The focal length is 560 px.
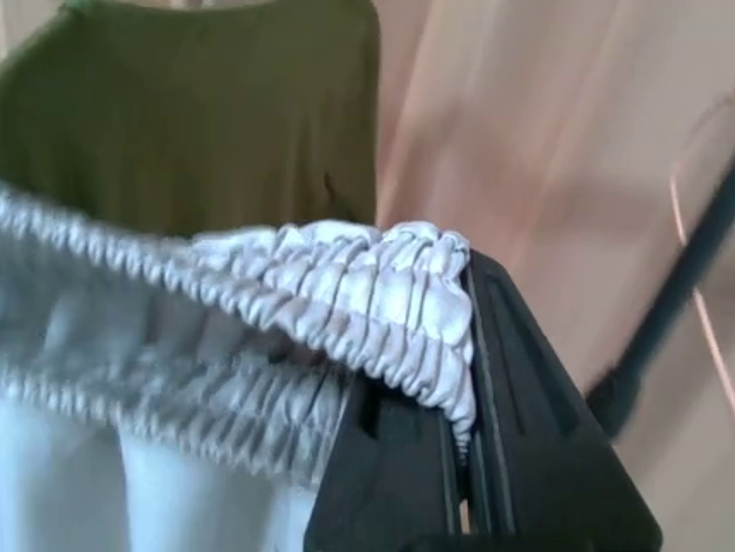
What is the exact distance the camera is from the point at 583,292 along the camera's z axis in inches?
23.99

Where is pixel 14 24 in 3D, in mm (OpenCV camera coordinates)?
(-425, -304, 693)

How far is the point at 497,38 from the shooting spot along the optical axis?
528mm

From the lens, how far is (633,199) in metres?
0.547

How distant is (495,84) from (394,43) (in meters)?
0.112

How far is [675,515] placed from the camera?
69.8 centimetres

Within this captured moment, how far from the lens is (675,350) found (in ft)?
1.981

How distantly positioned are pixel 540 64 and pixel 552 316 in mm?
280

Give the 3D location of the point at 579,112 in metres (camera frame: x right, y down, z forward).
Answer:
(0.210, -0.161, 0.530)

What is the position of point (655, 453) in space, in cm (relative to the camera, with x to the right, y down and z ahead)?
(36.8, 22.6, 66.9)

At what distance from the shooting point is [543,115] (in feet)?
1.783

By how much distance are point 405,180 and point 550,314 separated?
0.758 feet

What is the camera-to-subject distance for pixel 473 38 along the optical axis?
535mm

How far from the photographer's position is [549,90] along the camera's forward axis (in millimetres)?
532

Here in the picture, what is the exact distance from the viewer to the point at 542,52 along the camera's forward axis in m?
0.519

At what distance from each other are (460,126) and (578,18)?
149 mm

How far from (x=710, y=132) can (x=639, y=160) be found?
6.5cm

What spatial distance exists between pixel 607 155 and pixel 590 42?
0.109m
